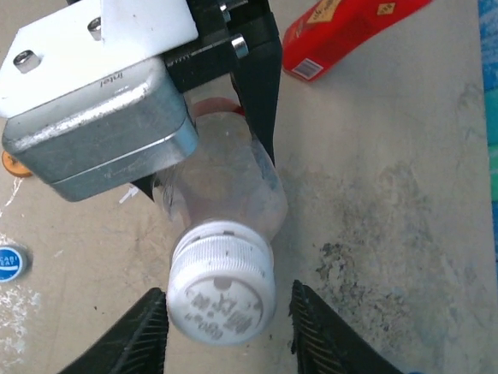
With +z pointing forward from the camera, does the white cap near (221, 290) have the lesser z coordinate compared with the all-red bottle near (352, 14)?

yes

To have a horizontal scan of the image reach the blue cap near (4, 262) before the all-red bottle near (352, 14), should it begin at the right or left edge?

left

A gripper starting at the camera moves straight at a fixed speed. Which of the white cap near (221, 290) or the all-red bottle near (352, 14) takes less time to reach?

the white cap

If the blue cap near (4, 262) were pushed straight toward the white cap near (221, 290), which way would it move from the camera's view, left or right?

right

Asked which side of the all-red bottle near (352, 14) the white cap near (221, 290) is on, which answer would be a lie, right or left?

right

